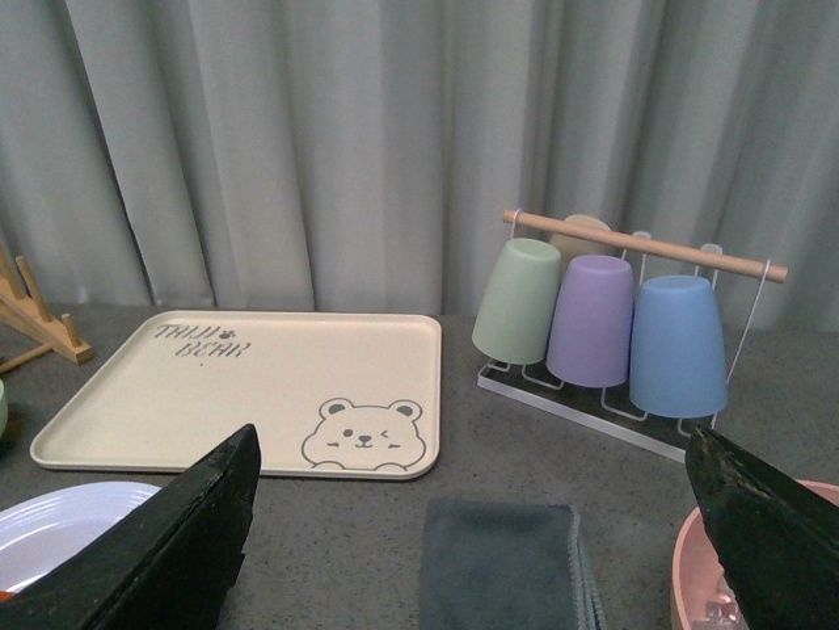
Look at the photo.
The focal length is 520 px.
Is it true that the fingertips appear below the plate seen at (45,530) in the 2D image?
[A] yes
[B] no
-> [B]
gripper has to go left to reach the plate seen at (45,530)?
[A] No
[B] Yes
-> [B]
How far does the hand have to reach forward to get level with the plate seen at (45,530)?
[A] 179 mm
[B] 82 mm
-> [A]
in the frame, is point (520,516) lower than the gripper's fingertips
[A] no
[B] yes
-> [B]
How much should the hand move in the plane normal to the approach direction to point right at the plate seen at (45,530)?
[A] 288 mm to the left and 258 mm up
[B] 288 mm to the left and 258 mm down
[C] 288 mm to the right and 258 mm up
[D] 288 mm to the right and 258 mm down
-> [B]
